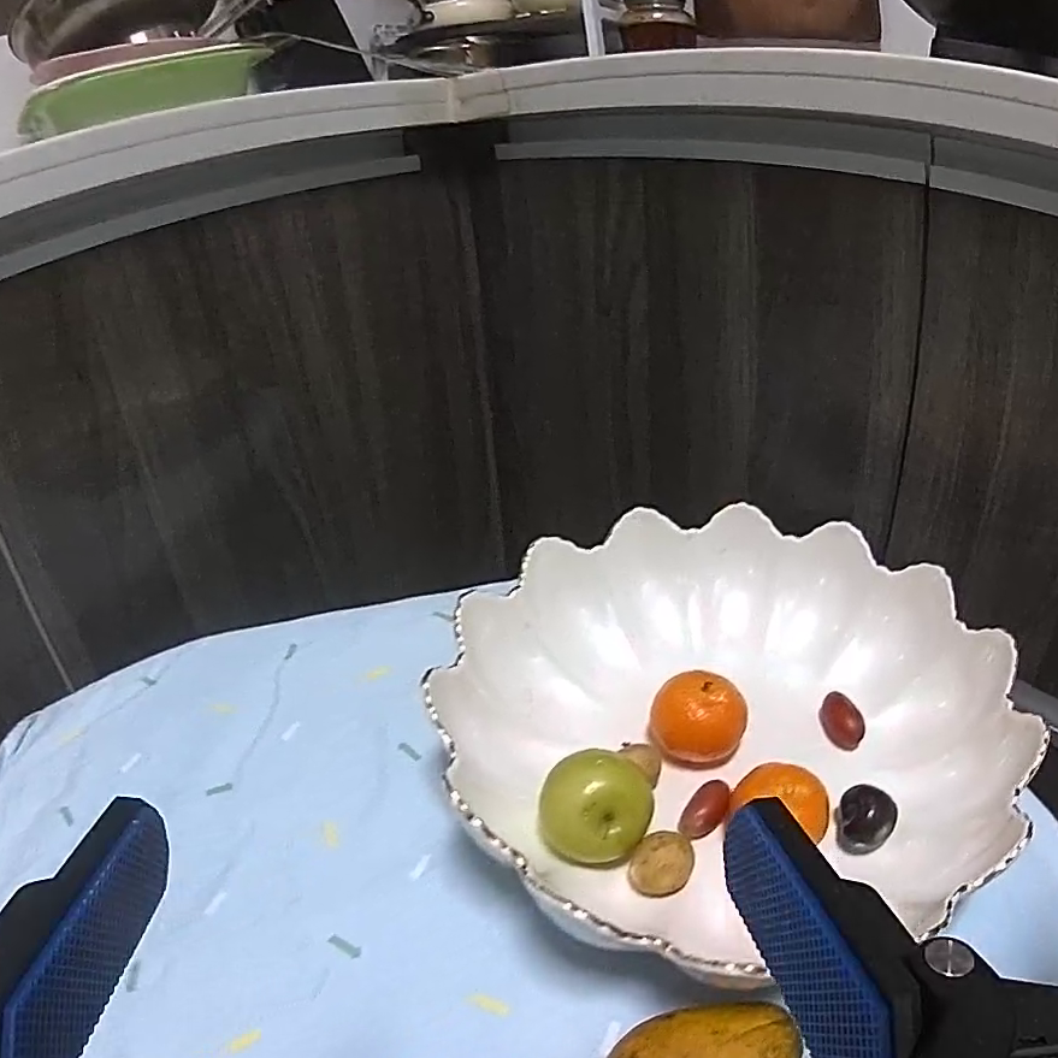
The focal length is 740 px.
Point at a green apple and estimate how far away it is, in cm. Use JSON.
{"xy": [597, 801], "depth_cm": 28.5}
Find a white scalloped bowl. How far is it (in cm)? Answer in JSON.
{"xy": [557, 671], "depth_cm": 39.2}
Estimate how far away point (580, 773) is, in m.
0.292
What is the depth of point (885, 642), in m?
0.352
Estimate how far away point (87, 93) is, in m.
0.553
